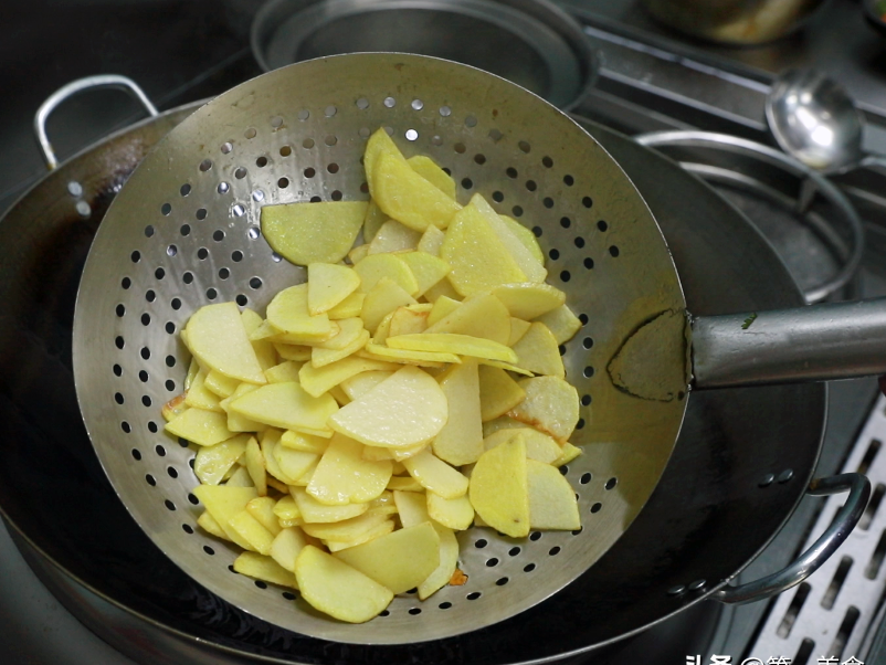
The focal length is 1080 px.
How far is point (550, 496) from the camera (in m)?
0.43
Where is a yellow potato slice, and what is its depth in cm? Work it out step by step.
Pixel: (454, 345)
Endpoints: (366, 347), (515, 354)
Size in the image = sqrt((515 - 366)^2 + (354 - 347)^2) = 149 px
Actual size: about 5.8 cm
Distance from the camera = focal length * actual size / size in the image = 1080 * 5.8 / 149 = 42.0 cm
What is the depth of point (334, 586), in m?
0.40
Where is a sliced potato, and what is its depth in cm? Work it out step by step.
Pixel: (313, 230)
Endpoints: (262, 232), (360, 227)
Size in the image = sqrt((360 - 262)^2 + (232 - 227)^2) = 98 px
Actual size: about 4.4 cm
Distance from the camera = focal length * actual size / size in the image = 1080 * 4.4 / 98 = 48.5 cm
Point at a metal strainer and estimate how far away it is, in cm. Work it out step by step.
Pixel: (232, 257)
Endpoints: (91, 253), (683, 359)
Size in the image = sqrt((683 - 91)^2 + (359 - 253)^2) = 601 px
Actual size: about 25.1 cm
Distance from the camera = focal length * actual size / size in the image = 1080 * 25.1 / 601 = 45.1 cm
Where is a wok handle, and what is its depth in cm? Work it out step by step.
Pixel: (814, 550)
Endpoints: (747, 603), (867, 478)
Size in the image = sqrt((867 - 747)^2 + (603 - 478)^2) = 173 px
Actual size: about 6.2 cm
Distance from the camera = focal length * actual size / size in the image = 1080 * 6.2 / 173 = 38.7 cm
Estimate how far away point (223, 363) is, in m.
0.45
